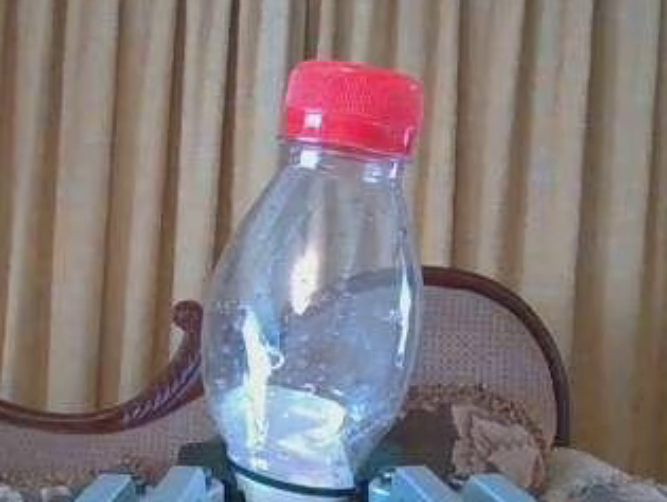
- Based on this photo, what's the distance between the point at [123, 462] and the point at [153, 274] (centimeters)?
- 77.4 cm.
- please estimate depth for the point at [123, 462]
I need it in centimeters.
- 161.7 cm.
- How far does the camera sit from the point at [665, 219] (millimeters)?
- 2405 mm.
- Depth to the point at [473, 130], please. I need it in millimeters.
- 2382 mm.
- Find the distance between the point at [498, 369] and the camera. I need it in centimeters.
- 173.2 cm.
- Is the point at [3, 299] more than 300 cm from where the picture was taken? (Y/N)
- N.
